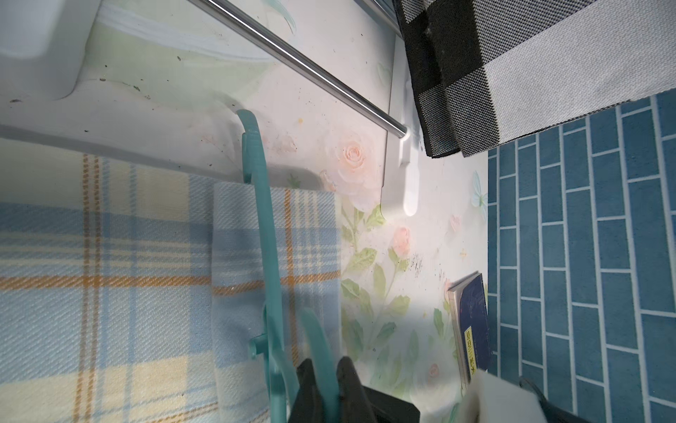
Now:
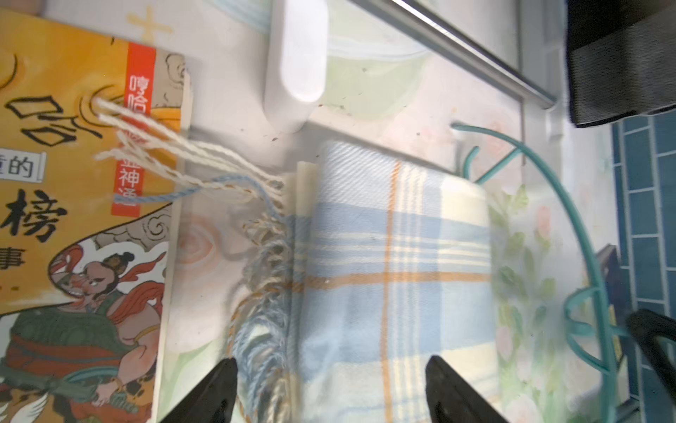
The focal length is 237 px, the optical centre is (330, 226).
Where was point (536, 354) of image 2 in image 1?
[378, 368]
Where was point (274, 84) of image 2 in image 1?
out of view
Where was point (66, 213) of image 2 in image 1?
out of view
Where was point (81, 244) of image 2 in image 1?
out of view
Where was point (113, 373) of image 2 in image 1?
out of view
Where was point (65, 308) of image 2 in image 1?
out of view
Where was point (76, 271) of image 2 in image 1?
out of view
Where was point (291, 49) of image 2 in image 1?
out of view
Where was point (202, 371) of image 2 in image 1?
out of view
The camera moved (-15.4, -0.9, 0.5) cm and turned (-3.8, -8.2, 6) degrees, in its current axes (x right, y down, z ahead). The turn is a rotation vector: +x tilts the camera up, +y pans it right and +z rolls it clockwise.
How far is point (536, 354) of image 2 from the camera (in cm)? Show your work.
In image 1: (378, 368)
Lens distortion: small, but non-square pixels can throw off triangulation
Depth by eye ≈ 33.1 cm
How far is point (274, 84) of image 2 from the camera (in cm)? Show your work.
In image 1: out of view, so can't triangulate
Depth by eye ≈ 14.9 cm
